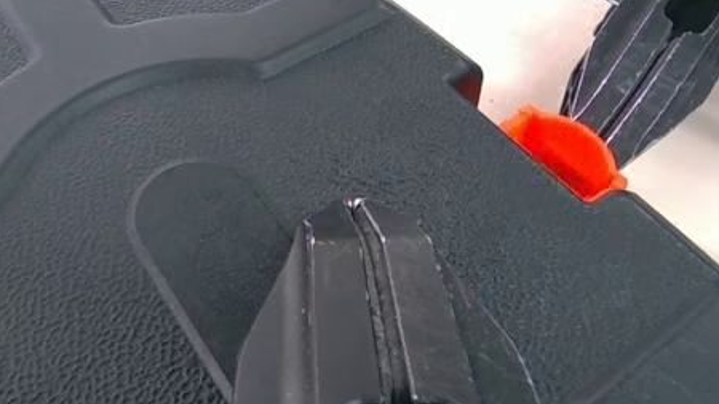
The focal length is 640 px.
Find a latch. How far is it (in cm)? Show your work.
Location: (563, 150)
Edges: (521, 109), (617, 191)
Size in the image = √((617 − 521)² + (191 − 109)²) = 126 px
Actual size ≈ 2.7 cm
Depth = focal length × actual size ÷ size in the image = 640 × 2.7 ÷ 126 = 13.7 cm
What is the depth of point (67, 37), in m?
0.139
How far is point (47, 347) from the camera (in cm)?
9.5
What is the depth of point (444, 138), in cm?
12.5
